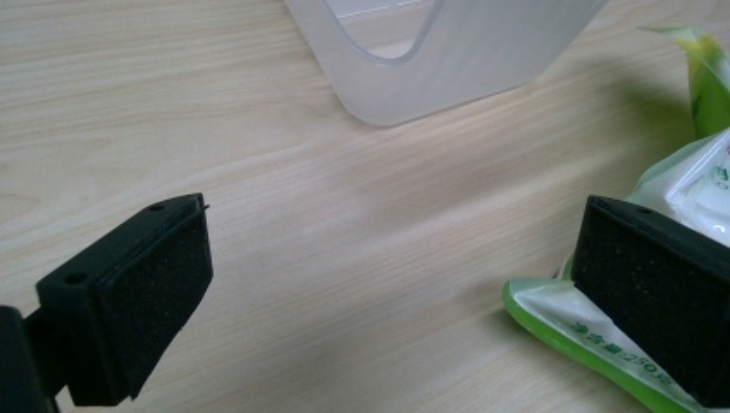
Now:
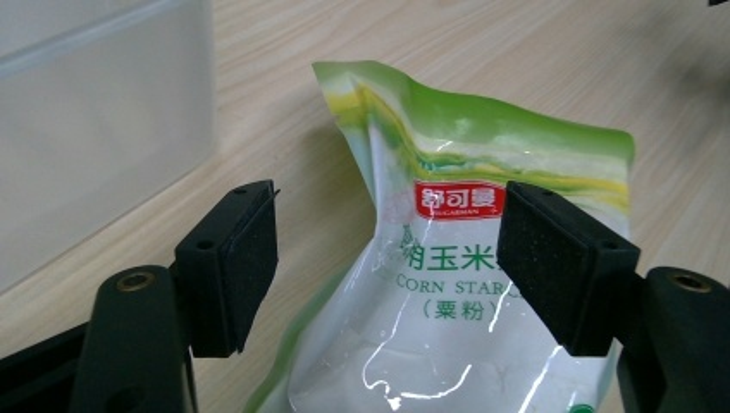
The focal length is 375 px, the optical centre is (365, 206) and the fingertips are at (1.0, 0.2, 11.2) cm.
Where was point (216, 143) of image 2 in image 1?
[539, 73]
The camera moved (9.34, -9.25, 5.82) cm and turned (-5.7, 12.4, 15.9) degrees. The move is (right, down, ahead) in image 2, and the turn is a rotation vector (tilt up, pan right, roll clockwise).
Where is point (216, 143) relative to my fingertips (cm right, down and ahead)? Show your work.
In image 1: (539, 73)
Lens distortion: small
With the camera's turn undone = (539, 73) rotated by (5.7, -12.4, -15.9) degrees = (408, 8)
Disparity in x = 408 - 216 = 192 px
Pixels from centre = 408 - 365 = 43 px
Depth = (focal length * move right - pixels from centre * move ahead) / disparity = (375 * 9.34 - 43 * 5.82) / 192 = (3502.5 - 250.26) / 192 = 3252.24 / 192 = 16.9 cm
Right of the camera = (x - centre x) * depth / focal length = (216 - 365) * 16.9 / 375 = -6.7 cm
Down from the camera = (y - centre y) * depth / focal length = (143 - 206) * 16.9 / 375 = -2.8 cm
Offset = (right, down, depth) - fingertips = (-6.7, -2.8, 16.9) - (1.0, 0.2, 11.2) = (-7.7, -3.0, 5.7) cm
Is that point where the fingertips would close? no
